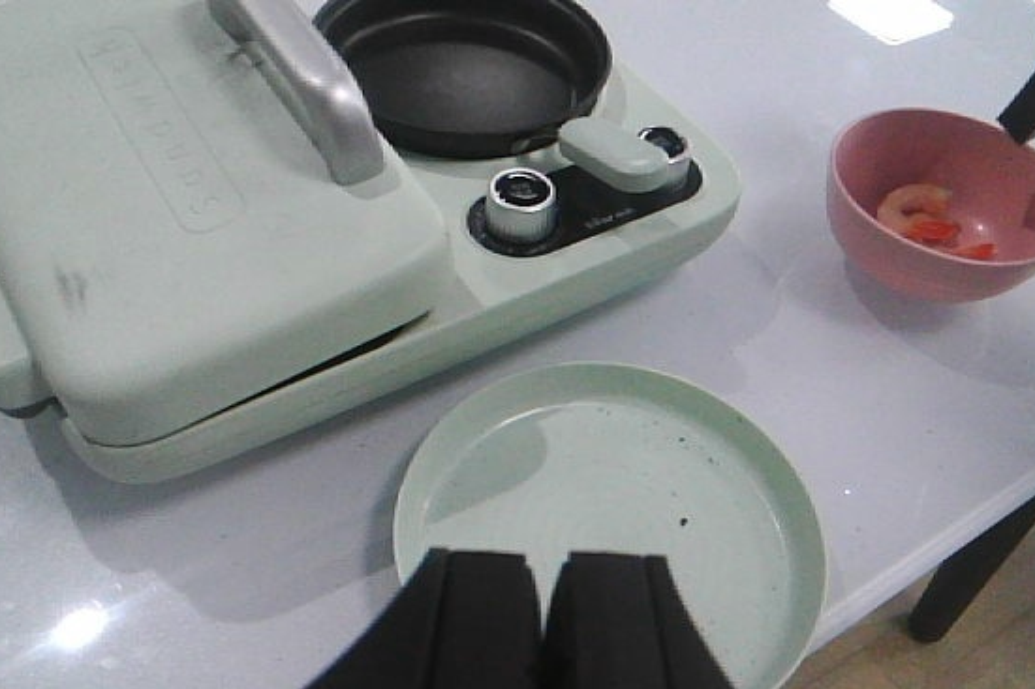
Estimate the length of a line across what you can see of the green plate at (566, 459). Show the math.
True span ≈ 18.4 cm
Edge pixels: (427, 438), (824, 581)
Span in pixels = √((824 - 427)² + (581 - 438)²) = 422 px
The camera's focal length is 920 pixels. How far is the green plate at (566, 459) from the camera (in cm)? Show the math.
Distance from the camera = focal length × true span / span in pixels = 920 × 18.4 / 422 = 40.1 cm
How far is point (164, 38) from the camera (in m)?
0.431
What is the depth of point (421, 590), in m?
0.103
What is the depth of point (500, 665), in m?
0.091
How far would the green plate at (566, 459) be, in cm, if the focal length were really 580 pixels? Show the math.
Distance from the camera = focal length × true span / span in pixels = 580 × 18.4 / 422 = 25.3 cm
